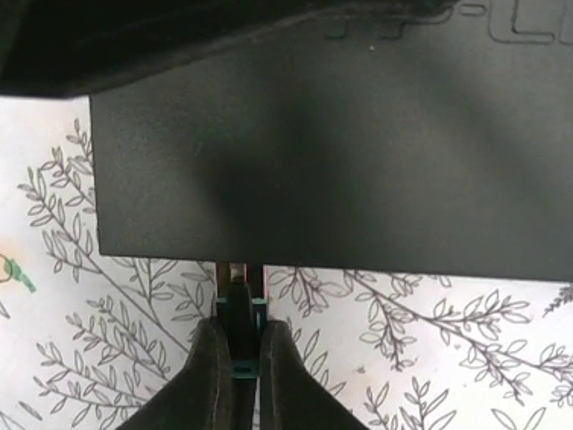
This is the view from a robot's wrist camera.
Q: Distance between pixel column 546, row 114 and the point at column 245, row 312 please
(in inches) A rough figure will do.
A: 3
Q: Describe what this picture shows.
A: A gripper's dark fingers reach toward the edge of a flat, dark box with raised lettering, above a white surface printed with leafy branches.
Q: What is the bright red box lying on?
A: The box is not bright red but dark grey or black, and it is over a white surface with a leafy pattern.
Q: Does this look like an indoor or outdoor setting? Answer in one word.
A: Indoor
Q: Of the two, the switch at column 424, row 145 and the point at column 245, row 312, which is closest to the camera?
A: switch
